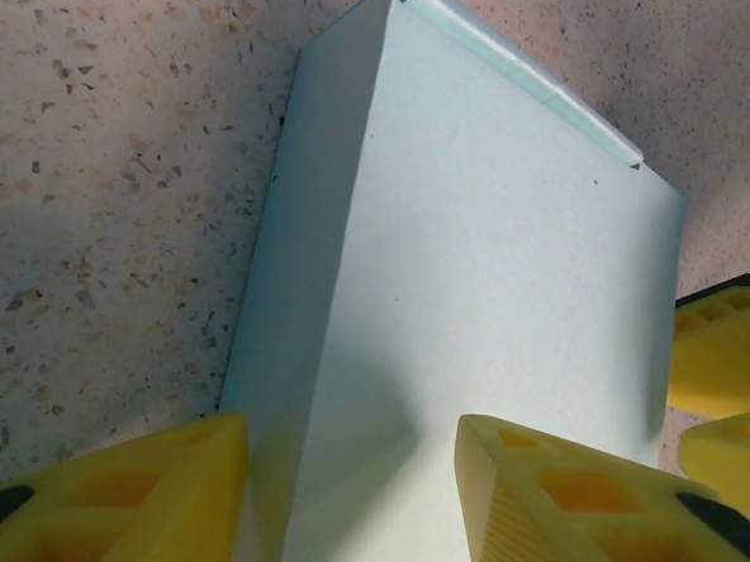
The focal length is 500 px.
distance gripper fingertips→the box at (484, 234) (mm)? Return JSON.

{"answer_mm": 53}

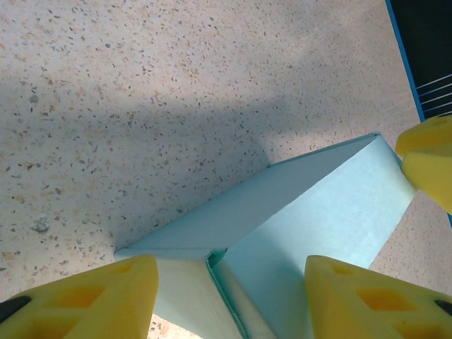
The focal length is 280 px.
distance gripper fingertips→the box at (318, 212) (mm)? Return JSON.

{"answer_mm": 47}

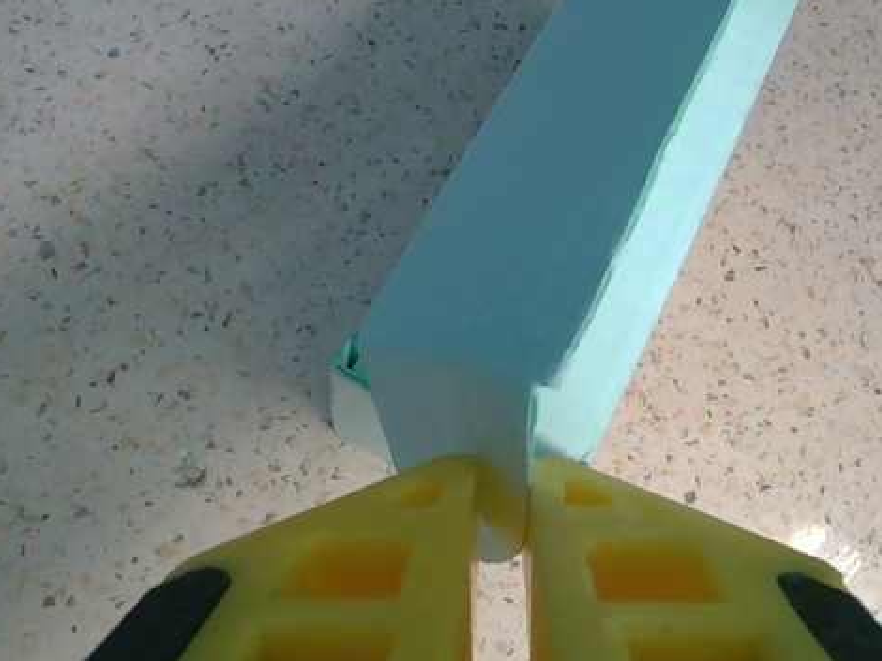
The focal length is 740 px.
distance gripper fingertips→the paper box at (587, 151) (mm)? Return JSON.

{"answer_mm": 46}

